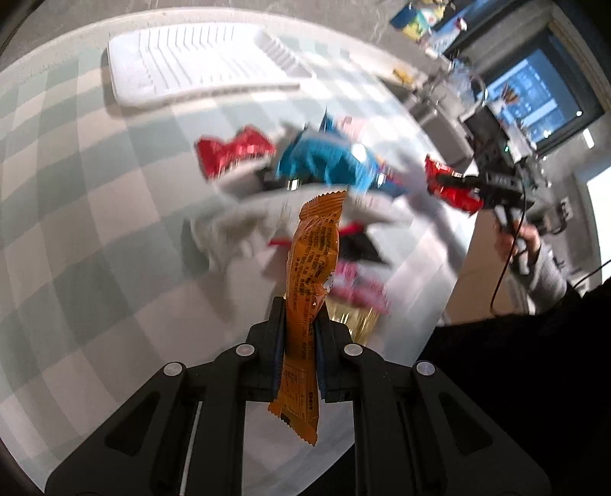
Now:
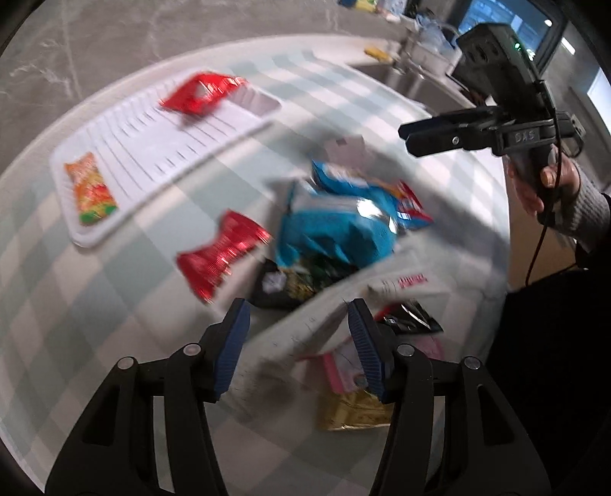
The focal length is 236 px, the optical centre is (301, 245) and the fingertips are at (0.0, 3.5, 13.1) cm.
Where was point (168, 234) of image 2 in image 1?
[195, 126]
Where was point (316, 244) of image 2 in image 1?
[312, 163]
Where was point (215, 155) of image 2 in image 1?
[249, 90]
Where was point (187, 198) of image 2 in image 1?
[218, 109]
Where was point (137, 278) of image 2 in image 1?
[157, 146]
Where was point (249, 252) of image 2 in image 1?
[256, 157]
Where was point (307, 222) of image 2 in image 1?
[311, 142]
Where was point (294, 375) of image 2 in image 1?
[260, 258]
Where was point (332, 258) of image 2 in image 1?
[319, 180]
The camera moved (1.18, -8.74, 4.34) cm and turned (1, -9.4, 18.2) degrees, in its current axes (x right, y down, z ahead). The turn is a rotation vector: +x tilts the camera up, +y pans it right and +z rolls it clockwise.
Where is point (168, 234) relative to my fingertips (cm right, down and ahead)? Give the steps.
In image 1: (195, 126)
Lens distortion: too large to triangulate
Estimated depth ≈ 21.4 cm
Right of the camera ≈ -13.7 cm
Down from the camera ≈ -1.1 cm
Offset = (right, down, depth) − fingertips = (-13.7, -1.1, 21.4) − (0.0, 3.5, 13.1) = (-13.7, -4.6, 8.3) cm
If I closed now, would that point be between the fingertips? no
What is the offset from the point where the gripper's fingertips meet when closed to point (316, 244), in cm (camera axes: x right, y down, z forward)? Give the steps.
In image 1: (312, 163)
Lens distortion: small
With the camera's turn undone = (312, 163) rotated by (-1, 9.4, -18.2) degrees = (325, 161)
Disparity in y = 161 − 244 = -83 px
Pixels from centre = 161 − 245 = -84 px
Depth = (focal length × move down − pixels from centre × move ahead) / disparity = (236 × (-8.74) − (-84) × 4.34) / (-83) = (-2062.64 − (-364.56)) / (-83) = -1698.08 / (-83) = 20.5 cm
Right of the camera = (x − centre x) × depth / focal length = (316 − 301) × 20.5 / 236 = 1.3 cm
Down from the camera = (y − centre y) × depth / focal length = (244 − 245) × 20.5 / 236 = -0.1 cm
Offset = (right, down, depth) − fingertips = (1.3, -0.1, 20.5) − (0.0, 3.5, 13.1) = (1.3, -3.6, 7.4) cm
If I closed now, would that point be between the fingertips? no
